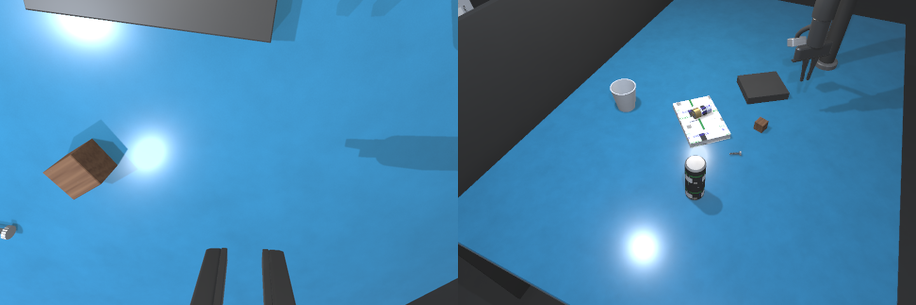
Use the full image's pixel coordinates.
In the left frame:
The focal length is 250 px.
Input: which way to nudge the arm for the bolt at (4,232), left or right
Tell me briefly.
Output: To bring the tool in line with the bolt at (4,232), nudge it left.
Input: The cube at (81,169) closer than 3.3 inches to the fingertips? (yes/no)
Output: no
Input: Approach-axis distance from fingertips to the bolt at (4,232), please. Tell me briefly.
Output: The gripper's remaining advance to be level with the bolt at (4,232) is 12.2 centimeters.
